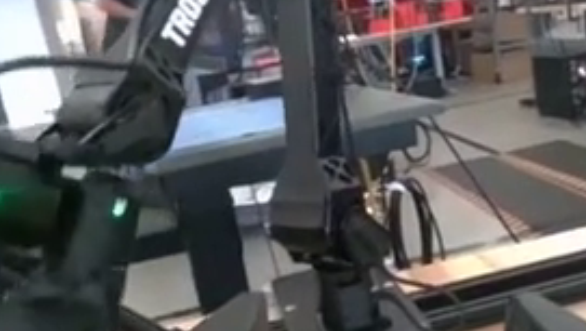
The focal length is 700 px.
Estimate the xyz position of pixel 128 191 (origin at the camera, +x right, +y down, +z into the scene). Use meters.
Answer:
(-0.106, 0.017, 0.458)

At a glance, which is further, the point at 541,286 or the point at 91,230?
the point at 541,286

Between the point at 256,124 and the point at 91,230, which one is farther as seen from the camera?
the point at 256,124

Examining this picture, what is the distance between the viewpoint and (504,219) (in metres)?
3.17

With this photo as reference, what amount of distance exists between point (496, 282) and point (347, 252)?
0.18 m

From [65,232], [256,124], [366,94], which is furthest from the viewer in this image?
[366,94]

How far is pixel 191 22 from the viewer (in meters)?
0.51

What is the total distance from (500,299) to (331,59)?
0.28 meters

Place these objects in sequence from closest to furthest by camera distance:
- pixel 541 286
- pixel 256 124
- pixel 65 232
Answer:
pixel 65 232 < pixel 541 286 < pixel 256 124

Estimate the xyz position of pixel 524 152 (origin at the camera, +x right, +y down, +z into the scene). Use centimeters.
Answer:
(143.1, -7.7, 428.0)

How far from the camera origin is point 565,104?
4.83 metres

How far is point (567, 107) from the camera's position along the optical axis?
4812 millimetres

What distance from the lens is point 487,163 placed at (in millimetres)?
4211

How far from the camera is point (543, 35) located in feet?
15.81

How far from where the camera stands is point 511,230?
306.6cm

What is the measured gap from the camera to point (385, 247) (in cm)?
63.9

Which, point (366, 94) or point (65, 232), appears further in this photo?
point (366, 94)

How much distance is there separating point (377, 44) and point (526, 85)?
1.09 metres

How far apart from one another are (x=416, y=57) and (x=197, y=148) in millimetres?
4092

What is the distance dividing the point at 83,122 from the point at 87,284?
0.329 ft

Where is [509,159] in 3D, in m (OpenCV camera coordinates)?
(1.306, -0.036, 4.182)

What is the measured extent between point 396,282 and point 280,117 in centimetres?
48.9

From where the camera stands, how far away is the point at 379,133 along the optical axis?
3.518ft
